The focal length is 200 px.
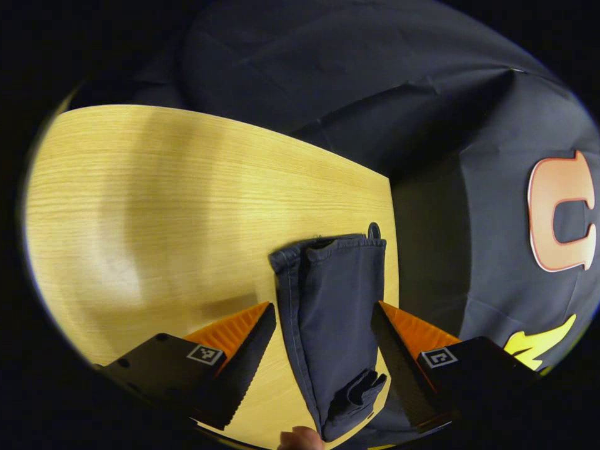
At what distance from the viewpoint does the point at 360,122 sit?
1.528 feet

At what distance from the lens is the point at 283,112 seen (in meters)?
0.510

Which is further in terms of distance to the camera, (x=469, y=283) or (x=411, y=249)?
(x=411, y=249)

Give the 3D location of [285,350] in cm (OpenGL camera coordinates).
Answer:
(-2.8, -19.7, -22.7)

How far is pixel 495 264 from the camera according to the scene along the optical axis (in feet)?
0.828

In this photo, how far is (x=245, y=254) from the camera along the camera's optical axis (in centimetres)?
21.4

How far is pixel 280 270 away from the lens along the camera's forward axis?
234 mm

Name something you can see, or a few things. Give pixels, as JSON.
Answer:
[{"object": "jeans", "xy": [332, 318]}]

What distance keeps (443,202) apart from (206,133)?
0.451m

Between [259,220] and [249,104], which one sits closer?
[259,220]

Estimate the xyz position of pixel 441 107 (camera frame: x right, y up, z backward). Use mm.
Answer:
(321, 328, -309)

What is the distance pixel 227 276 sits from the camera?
19.5 centimetres

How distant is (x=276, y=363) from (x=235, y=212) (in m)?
0.229

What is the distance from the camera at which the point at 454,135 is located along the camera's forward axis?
30.3 centimetres

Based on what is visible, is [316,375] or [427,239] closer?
[316,375]

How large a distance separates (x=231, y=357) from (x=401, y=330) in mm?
93

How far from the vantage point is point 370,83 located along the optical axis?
0.351 meters

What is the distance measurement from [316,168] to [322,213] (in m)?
0.085
